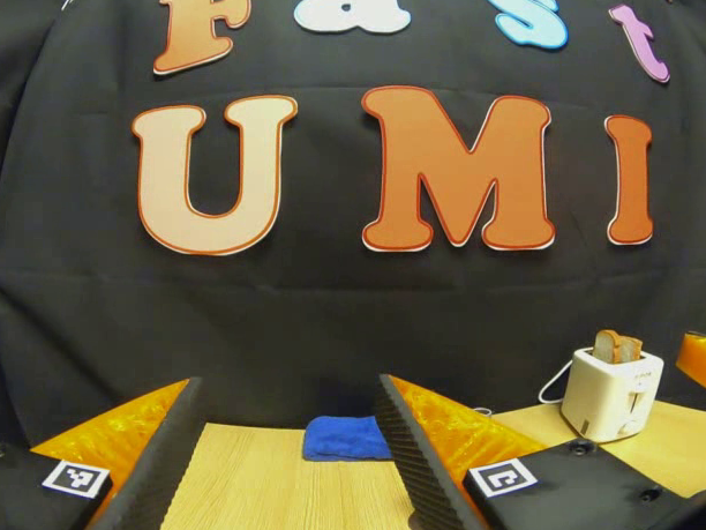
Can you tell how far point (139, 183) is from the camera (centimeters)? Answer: 57.9 cm.
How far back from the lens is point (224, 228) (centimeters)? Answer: 59.9 cm.
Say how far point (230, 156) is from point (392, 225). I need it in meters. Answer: 0.312 m.
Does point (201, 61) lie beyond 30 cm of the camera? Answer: Yes.
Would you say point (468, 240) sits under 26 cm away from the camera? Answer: No.
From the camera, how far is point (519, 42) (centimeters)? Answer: 57.3 cm.
